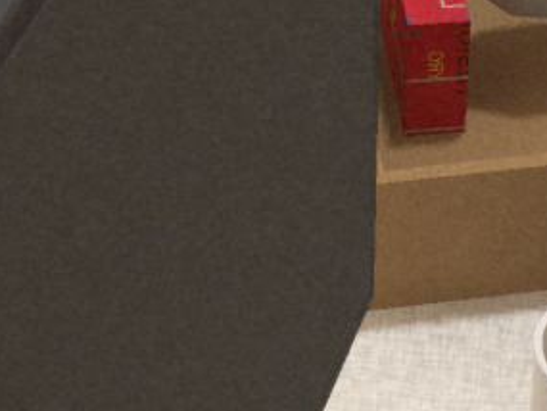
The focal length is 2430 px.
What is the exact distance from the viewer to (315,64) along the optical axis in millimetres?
752

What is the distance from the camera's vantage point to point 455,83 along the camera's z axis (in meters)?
1.154

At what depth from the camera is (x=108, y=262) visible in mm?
593

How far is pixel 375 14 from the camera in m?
0.820

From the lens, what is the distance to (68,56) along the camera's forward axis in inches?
21.09

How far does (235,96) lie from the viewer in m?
0.672

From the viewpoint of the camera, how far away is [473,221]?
1062 mm
